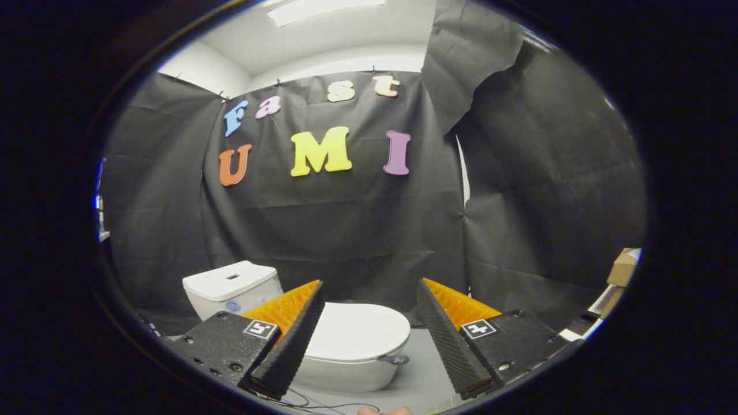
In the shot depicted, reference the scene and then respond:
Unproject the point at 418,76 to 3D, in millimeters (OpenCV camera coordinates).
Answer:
(344, -1178, 1028)

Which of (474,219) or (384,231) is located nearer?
(474,219)

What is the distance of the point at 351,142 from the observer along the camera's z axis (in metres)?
1.06

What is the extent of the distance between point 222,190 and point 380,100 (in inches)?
54.12

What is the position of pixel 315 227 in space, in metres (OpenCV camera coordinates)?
(-0.362, 0.125, 1.096)

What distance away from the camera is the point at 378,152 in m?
1.07

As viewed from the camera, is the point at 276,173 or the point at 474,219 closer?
the point at 474,219

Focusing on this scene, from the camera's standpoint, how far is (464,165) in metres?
0.89

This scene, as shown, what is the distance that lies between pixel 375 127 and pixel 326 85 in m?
0.61

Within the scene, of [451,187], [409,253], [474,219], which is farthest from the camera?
[409,253]

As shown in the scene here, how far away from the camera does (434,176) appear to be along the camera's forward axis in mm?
1015

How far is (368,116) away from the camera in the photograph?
3.413 ft

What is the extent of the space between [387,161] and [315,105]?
71.0 centimetres

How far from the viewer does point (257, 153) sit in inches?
41.85

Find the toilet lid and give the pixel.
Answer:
(360, 331)

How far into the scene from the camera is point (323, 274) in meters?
1.12

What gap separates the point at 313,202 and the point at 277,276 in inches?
23.18

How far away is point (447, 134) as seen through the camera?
943 mm

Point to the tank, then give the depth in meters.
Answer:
(230, 285), 0.369 meters
